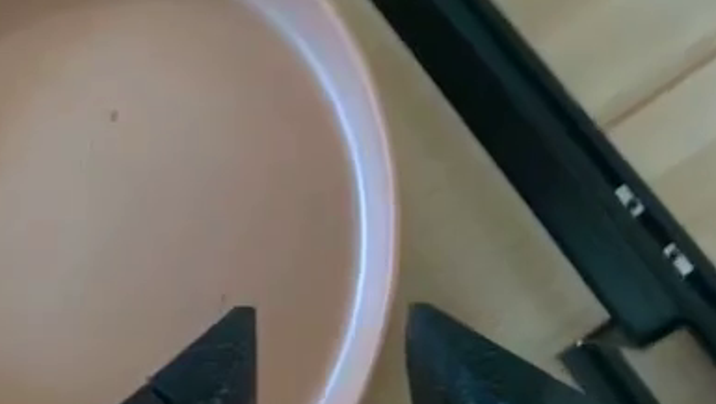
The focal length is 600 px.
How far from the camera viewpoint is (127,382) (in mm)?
213

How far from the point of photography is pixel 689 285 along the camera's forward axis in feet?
0.951

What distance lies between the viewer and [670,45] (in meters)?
0.328

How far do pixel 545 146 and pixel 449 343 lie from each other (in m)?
0.239

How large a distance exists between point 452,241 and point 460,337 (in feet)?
0.736

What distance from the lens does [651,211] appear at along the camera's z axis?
29.6 cm

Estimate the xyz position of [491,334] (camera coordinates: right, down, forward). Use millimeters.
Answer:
(65, 65, 305)

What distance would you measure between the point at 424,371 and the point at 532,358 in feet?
0.736

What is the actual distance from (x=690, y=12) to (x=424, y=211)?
167 mm

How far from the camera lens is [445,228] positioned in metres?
0.315

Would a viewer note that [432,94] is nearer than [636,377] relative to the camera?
No

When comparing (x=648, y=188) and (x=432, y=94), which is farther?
(x=432, y=94)

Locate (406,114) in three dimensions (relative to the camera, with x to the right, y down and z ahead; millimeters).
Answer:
(24, -46, 327)

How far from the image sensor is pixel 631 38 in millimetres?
330

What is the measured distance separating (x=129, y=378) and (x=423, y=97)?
0.204m

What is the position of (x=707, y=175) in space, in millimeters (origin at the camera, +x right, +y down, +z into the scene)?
(166, -12, 313)

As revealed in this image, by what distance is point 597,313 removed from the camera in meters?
0.301

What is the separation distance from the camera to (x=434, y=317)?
3.93 inches

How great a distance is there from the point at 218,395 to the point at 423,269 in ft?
0.819

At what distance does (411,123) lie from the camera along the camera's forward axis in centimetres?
32.6
